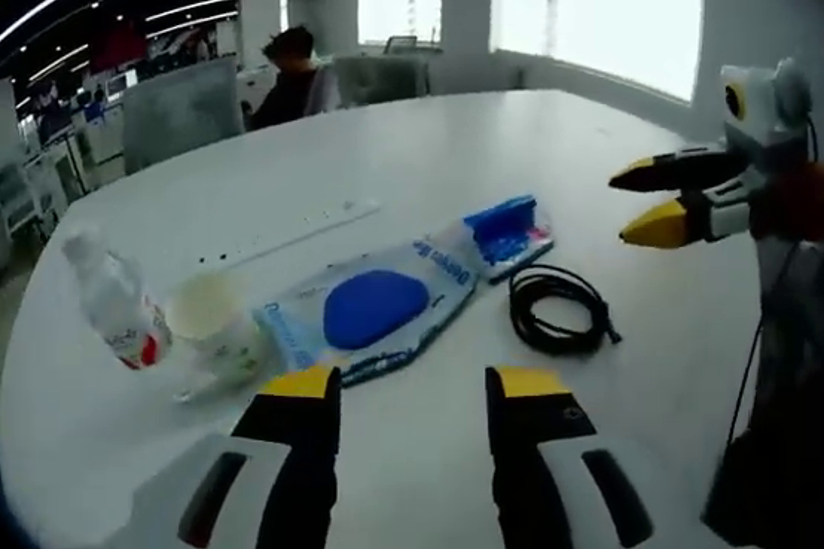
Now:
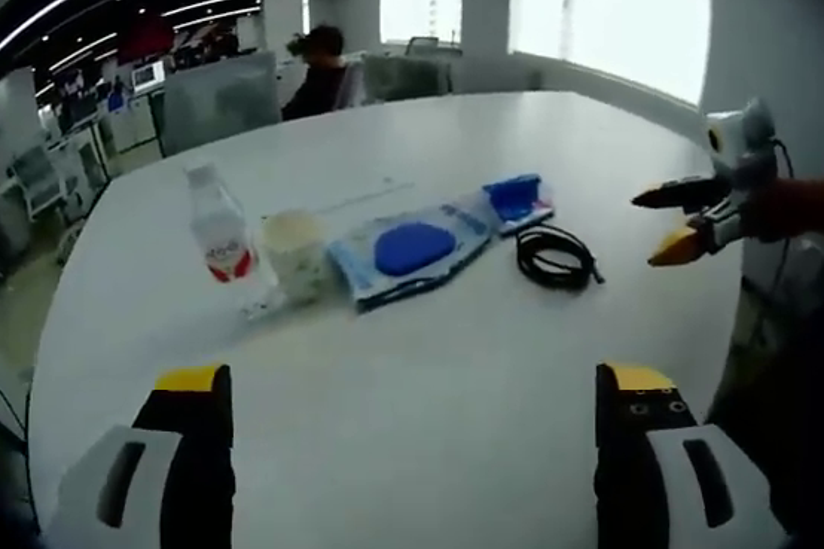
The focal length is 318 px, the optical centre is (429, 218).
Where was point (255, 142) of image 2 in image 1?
[212, 158]
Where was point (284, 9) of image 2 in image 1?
[262, 12]
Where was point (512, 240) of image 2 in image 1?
[504, 287]
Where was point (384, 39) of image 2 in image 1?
[362, 40]
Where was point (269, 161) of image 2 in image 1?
[222, 182]
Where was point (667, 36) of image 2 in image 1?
[656, 30]
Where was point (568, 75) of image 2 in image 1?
[553, 72]
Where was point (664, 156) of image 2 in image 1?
hidden
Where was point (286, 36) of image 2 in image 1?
[263, 40]
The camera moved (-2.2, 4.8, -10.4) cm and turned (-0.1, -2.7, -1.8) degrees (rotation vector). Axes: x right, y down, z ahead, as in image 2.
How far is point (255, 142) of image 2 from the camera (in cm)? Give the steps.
In image 1: (212, 158)
Lens distortion: too large to triangulate
Depth by eye ≈ 81.2 cm
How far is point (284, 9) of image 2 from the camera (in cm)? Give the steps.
In image 1: (262, 12)
Lens distortion: too large to triangulate
Depth by eye ≈ 425.7 cm
